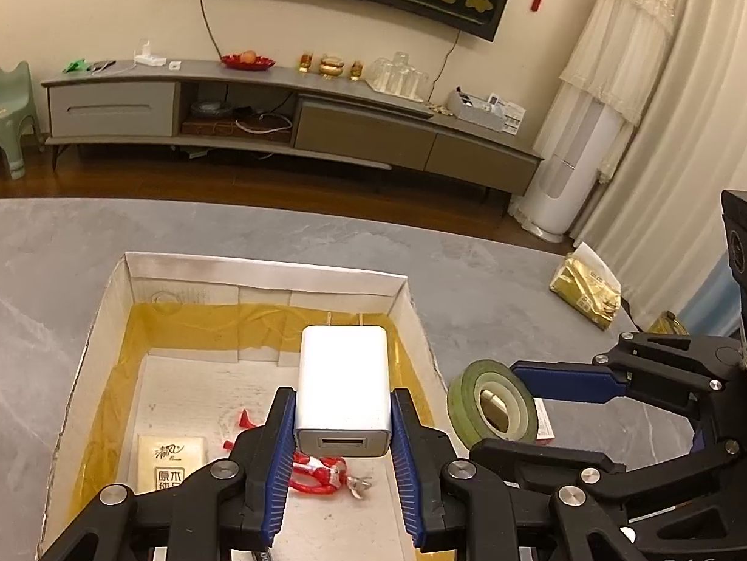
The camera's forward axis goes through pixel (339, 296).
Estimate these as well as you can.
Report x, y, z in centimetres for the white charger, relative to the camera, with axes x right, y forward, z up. (0.1, 11.4, -2.7)
